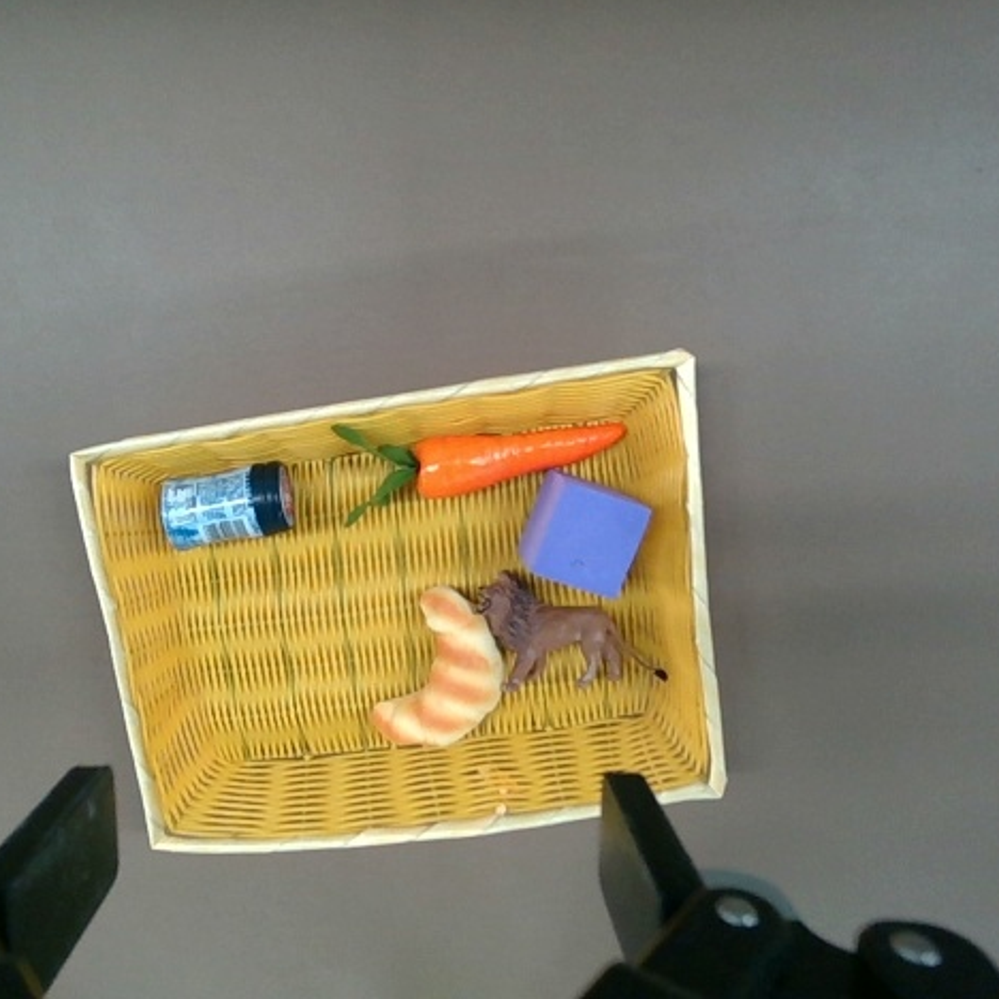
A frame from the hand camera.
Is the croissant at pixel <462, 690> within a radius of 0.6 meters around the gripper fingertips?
yes
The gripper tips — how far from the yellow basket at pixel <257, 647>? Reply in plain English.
The distance from the fingertips to the yellow basket at pixel <257, 647> is 0.448 meters.
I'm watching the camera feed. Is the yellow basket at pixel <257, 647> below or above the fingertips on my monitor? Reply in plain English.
The yellow basket at pixel <257, 647> appears above the fingertips in the image.
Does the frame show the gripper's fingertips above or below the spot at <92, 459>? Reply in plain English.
The gripper's fingertips appear below the spot at <92, 459> in the frame.
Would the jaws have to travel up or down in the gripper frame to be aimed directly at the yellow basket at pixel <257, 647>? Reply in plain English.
In the end effector's frame, pointing straight at the yellow basket at pixel <257, 647> requires the gripper to move down.
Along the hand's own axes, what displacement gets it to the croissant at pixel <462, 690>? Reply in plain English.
In the end effector's own frame, reaching the croissant at pixel <462, 690> takes a move of 0.042 meters to the right, 0.121 meters down and 0.383 meters forward.
